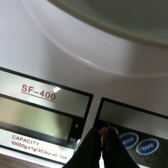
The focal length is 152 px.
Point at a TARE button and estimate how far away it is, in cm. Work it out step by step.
Position in the image: (148, 148)
Endpoints: (137, 151), (158, 142)
Apparent size = √((158 - 137)² + (151 - 142)²) = 23 px
True size ≈ 1.6 cm
Distance = focal length · true size / apparent size = 152 · 1.6 / 23 = 10.6 cm
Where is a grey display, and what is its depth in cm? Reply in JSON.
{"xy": [34, 117], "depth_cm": 10.0}
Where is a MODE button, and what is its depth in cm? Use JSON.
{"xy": [128, 140], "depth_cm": 10.1}
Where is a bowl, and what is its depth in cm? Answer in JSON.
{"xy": [162, 19], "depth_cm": 9.7}
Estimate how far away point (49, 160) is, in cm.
10.6
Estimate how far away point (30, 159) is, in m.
0.106
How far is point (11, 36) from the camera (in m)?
0.092
